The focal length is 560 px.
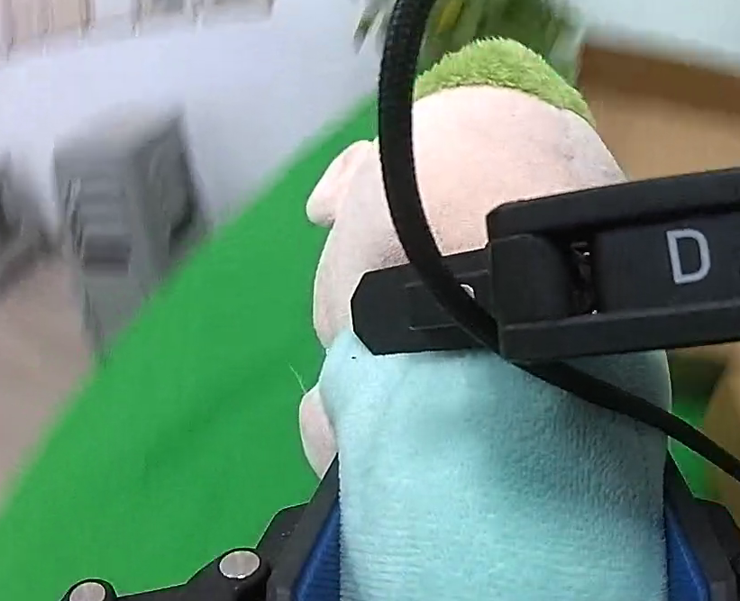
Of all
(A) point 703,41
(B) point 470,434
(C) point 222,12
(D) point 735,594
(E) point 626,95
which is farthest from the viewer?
(C) point 222,12

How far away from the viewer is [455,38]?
3.330 ft

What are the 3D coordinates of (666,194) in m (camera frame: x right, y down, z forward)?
(0.031, -0.012, 0.052)

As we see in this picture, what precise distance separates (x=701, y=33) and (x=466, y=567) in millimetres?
1443

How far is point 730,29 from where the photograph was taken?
1037 millimetres

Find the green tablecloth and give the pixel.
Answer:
(187, 403)

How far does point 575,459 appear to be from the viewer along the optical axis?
0.09 m

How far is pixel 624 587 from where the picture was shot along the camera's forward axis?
8.0 centimetres

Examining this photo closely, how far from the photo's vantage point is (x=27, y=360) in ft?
5.23

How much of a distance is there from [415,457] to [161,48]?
72.88 inches

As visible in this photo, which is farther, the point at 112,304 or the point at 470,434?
the point at 112,304

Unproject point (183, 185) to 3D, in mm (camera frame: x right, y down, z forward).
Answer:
(-526, -309, 1459)

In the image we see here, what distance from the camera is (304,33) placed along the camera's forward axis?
1.44 meters

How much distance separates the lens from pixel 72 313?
5.850 ft

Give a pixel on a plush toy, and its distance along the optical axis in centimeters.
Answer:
(502, 538), 8.4 centimeters

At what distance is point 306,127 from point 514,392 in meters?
1.61

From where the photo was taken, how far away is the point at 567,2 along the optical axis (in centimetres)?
116.0

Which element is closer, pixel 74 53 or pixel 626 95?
pixel 626 95

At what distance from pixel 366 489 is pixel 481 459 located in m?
0.02
